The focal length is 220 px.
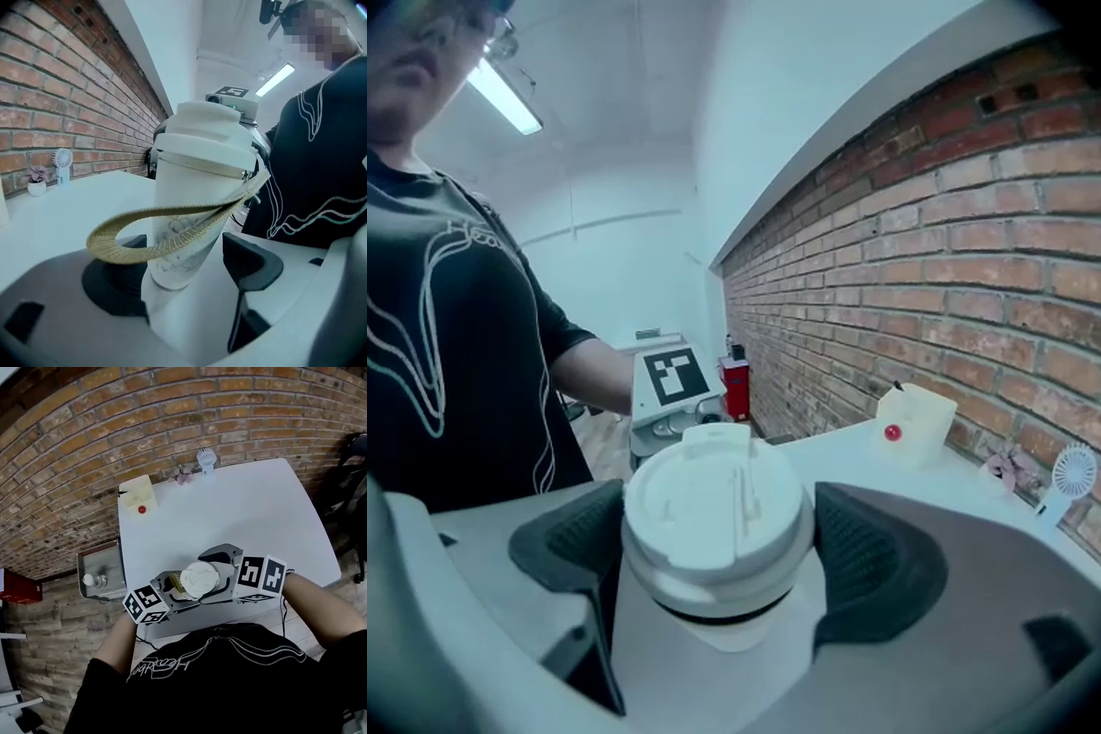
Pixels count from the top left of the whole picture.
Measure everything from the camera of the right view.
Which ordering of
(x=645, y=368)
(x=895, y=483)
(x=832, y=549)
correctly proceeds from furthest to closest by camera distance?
1. (x=895, y=483)
2. (x=645, y=368)
3. (x=832, y=549)

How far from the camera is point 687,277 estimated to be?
213.1cm

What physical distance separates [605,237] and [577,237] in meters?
0.323

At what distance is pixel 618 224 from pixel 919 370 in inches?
102.02

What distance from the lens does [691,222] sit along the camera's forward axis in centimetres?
199.2

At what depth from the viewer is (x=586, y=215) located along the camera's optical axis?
1.704 metres

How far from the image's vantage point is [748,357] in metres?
1.685

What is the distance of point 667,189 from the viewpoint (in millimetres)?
1846

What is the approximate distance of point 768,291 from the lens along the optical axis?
3.727ft

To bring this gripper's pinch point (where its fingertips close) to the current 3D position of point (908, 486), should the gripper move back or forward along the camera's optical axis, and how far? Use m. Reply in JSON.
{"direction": "forward", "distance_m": 0.159}

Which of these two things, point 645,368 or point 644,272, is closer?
point 645,368

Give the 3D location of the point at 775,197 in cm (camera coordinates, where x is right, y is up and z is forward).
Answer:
(16.3, 64.8, 70.5)

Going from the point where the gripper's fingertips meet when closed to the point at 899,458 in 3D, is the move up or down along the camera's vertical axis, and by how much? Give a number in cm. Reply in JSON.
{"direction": "down", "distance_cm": 10.4}

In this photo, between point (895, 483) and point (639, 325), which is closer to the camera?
point (895, 483)

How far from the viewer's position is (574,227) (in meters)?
1.700

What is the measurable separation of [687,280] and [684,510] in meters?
2.329

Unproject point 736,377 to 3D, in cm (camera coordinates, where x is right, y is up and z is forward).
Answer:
(1.7, -8.5, 168.7)

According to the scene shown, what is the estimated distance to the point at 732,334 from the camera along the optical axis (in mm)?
2068

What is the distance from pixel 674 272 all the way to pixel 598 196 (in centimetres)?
121.4

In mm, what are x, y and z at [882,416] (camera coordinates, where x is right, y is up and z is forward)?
(279, -90, 359)

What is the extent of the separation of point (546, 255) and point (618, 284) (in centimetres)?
91.0

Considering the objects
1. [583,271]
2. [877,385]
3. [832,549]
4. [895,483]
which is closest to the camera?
[832,549]

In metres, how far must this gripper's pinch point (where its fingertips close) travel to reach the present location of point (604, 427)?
2.300

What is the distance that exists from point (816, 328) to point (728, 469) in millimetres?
775

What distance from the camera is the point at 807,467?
34.5cm

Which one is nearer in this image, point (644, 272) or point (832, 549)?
point (832, 549)

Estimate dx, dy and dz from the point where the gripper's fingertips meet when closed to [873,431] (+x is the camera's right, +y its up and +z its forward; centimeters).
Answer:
(31.2, -8.0, 30.4)
